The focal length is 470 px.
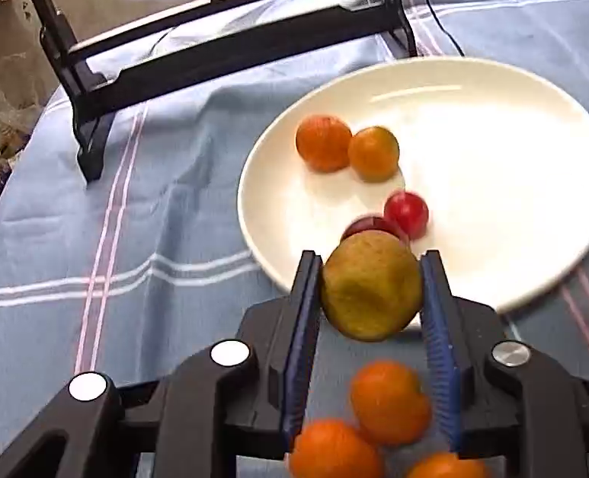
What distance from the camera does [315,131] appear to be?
336 mm

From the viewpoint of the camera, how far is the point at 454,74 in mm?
361

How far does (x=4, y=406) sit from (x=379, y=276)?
1.038 ft

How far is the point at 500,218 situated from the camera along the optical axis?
11.14 inches

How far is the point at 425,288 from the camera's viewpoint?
0.362 feet

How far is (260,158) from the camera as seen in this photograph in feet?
1.142

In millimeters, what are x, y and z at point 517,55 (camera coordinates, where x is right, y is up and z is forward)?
(222, 180, 403)

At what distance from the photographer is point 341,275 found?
0.111 metres

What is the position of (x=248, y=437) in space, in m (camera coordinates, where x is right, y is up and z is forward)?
(-0.008, -0.033, 0.073)

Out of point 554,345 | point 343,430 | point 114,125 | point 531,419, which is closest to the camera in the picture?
point 531,419

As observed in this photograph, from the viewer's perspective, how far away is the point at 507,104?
1.101 ft

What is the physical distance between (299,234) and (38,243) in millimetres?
246

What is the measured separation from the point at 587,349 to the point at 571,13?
0.417 meters

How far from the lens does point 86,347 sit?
0.304 metres

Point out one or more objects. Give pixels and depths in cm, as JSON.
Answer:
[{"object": "small yellow-green citrus", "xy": [370, 296], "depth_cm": 10.8}, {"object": "white plate", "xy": [527, 183], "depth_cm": 29.2}]

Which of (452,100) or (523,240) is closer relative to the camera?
(523,240)

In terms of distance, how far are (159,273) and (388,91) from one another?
238 millimetres

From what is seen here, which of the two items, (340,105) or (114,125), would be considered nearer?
(340,105)
